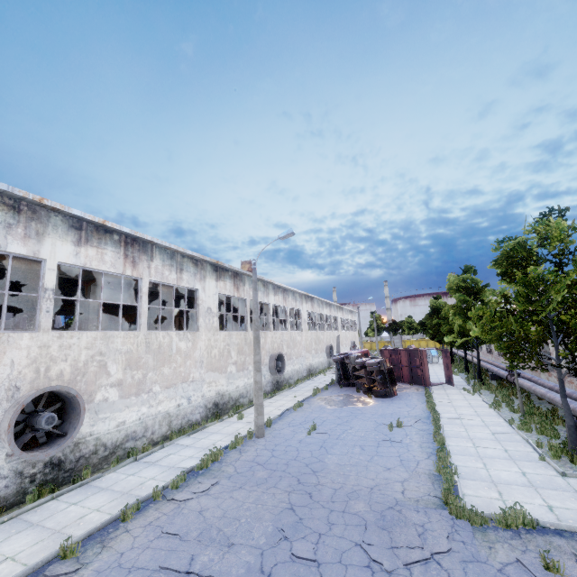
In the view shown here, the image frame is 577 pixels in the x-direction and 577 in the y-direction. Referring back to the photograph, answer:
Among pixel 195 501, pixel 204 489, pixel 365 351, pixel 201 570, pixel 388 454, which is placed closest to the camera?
pixel 201 570

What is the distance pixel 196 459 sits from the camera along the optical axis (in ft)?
38.7

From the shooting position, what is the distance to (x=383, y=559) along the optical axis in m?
6.09

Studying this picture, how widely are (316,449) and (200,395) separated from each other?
26.2ft

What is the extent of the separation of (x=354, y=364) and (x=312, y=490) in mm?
16716

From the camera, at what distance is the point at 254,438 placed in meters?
14.0

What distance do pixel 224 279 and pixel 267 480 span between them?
44.2 ft

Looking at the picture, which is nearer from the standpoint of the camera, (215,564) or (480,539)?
(215,564)

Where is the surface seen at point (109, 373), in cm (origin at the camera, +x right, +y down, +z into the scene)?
(-755, 359, 1217)

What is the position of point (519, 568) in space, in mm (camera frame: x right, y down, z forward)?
(4581, 5545, 5715)

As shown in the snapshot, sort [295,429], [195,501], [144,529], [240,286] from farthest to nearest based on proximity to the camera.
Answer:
[240,286] > [295,429] > [195,501] > [144,529]

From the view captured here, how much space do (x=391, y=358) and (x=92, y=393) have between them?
24658 millimetres

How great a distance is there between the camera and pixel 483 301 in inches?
928

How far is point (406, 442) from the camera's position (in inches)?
495

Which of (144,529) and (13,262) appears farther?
(13,262)

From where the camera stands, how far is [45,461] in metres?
9.80

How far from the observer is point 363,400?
20.8 meters

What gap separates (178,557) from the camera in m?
6.40

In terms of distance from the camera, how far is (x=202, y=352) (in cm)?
1759

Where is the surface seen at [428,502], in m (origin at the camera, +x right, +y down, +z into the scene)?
(3.92, 5.98, 8.06)

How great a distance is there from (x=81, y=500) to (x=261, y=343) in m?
16.1

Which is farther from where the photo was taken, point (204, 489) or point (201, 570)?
point (204, 489)

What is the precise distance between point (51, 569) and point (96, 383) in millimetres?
6421
